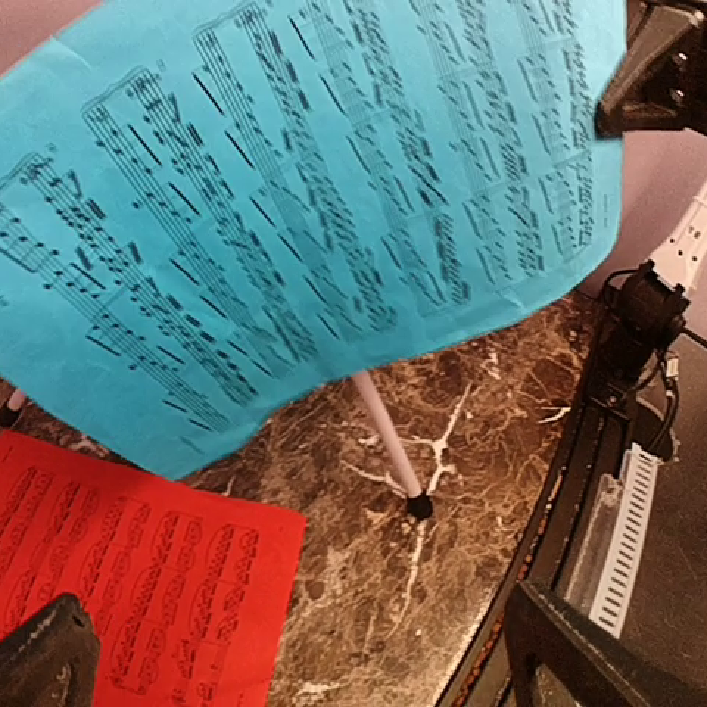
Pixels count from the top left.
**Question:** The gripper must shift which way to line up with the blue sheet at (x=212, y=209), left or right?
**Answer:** From what I can see, left.

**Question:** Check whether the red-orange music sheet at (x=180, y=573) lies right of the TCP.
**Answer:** no

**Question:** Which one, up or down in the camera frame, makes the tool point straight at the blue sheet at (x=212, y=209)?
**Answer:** Up.

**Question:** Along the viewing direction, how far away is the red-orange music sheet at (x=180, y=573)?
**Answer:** About 358 mm.

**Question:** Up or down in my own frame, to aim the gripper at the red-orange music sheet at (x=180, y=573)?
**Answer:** Shift down.

